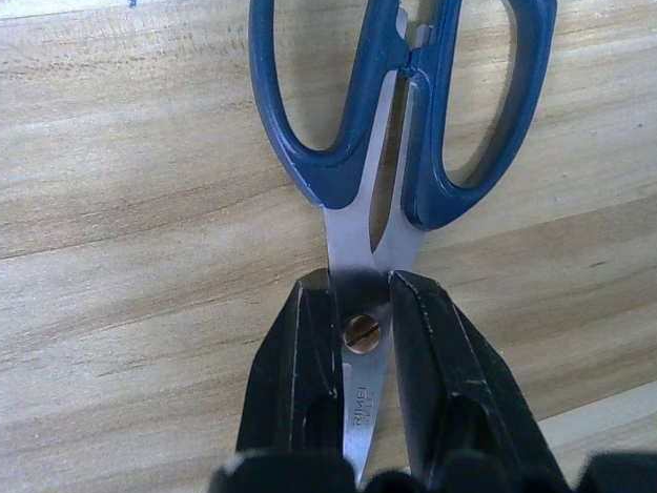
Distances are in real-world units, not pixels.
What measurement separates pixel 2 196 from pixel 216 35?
0.208 feet

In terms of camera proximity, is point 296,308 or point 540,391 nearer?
point 296,308

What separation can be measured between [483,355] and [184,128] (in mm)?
84

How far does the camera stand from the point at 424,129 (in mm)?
99

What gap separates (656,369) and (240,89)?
0.179 metres

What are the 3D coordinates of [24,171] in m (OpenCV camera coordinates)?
(-0.072, -0.018, 0.096)

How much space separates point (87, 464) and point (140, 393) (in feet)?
0.094

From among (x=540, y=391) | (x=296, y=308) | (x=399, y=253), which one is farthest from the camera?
(x=540, y=391)

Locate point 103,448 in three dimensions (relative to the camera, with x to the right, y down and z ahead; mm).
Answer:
(-67, 60, 121)

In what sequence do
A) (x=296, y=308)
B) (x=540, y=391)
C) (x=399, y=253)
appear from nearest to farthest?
1. (x=296, y=308)
2. (x=399, y=253)
3. (x=540, y=391)

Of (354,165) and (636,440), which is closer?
(354,165)

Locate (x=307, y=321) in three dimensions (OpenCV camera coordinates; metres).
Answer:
(-0.004, 0.014, 0.078)

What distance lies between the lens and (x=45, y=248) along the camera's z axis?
0.335ft

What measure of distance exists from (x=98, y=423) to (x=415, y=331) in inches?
3.88

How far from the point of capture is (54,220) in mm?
100

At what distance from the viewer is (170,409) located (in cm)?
12.2

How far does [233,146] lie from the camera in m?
0.103

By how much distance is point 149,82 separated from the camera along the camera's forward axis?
9.6 centimetres

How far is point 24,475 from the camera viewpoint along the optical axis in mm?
118

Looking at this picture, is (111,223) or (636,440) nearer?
(111,223)

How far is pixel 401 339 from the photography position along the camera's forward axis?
88mm

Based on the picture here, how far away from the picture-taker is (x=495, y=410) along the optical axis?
6.2 cm

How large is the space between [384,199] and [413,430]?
5.5 cm
